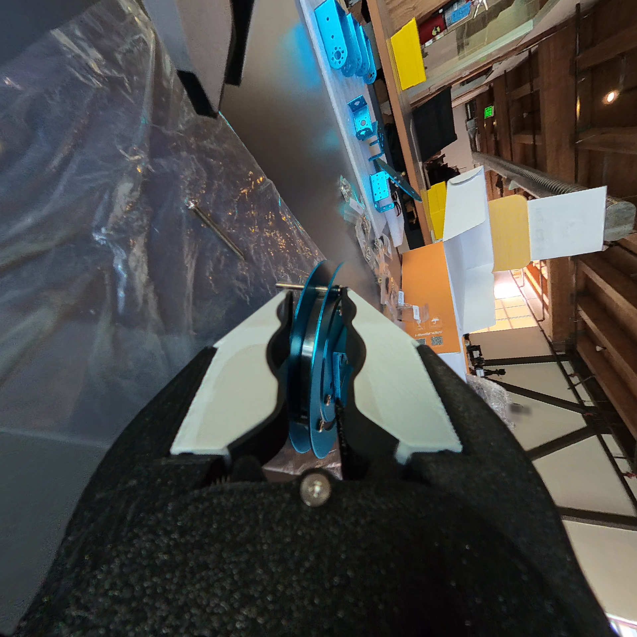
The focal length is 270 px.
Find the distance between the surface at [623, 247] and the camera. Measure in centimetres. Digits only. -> 473.0
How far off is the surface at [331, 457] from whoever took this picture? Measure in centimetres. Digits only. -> 20.3
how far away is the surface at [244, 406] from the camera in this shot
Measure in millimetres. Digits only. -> 72
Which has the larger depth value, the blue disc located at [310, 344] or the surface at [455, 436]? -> blue disc located at [310, 344]
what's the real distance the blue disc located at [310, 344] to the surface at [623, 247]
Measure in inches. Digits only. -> 283.9
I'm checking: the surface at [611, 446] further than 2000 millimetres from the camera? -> Yes
